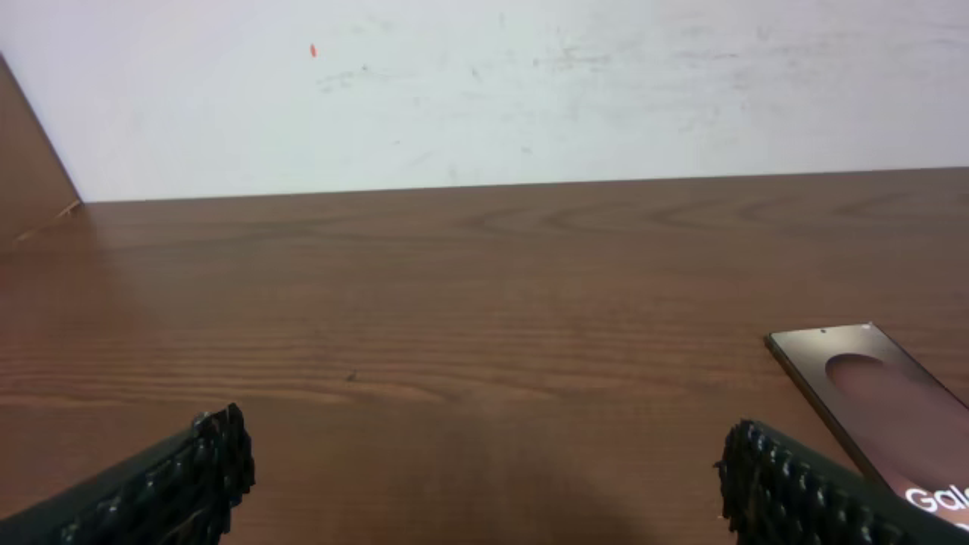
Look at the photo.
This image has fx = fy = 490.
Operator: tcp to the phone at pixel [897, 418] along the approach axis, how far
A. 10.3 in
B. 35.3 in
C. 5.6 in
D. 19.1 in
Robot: C. 5.6 in
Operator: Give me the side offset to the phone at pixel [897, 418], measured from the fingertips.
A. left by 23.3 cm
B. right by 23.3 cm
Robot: B. right by 23.3 cm
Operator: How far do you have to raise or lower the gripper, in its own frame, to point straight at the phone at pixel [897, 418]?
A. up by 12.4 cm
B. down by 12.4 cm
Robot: B. down by 12.4 cm
